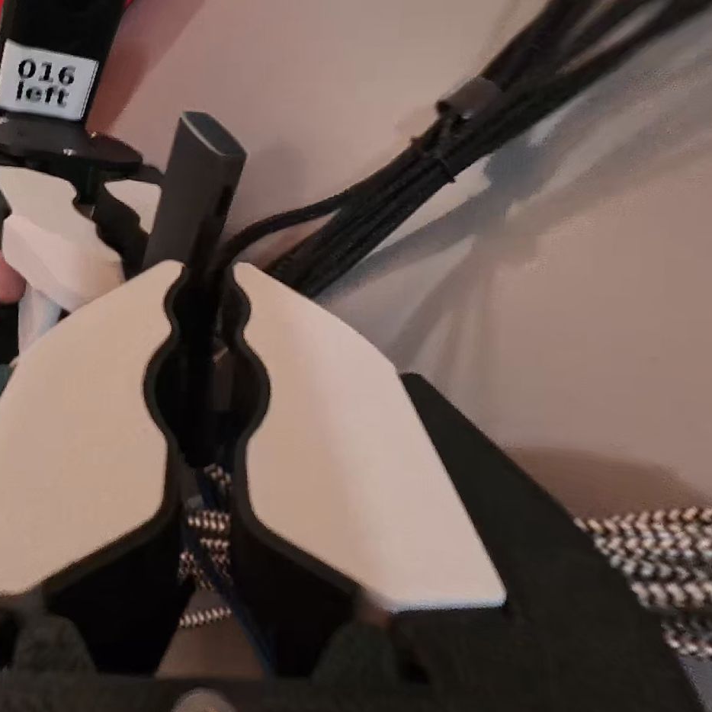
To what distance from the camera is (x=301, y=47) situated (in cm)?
27.2

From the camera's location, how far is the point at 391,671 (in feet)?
0.208

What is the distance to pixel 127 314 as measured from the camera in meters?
0.102

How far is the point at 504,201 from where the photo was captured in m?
0.198

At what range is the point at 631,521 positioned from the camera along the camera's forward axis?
0.140 m

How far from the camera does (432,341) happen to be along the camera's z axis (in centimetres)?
19.4
